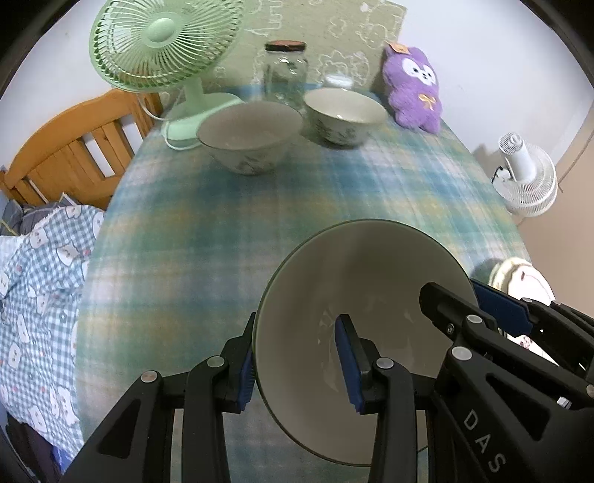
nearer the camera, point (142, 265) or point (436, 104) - Point (142, 265)
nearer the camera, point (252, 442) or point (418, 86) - Point (252, 442)
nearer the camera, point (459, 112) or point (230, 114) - Point (230, 114)
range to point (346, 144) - 32 cm
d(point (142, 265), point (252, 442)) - 21 cm
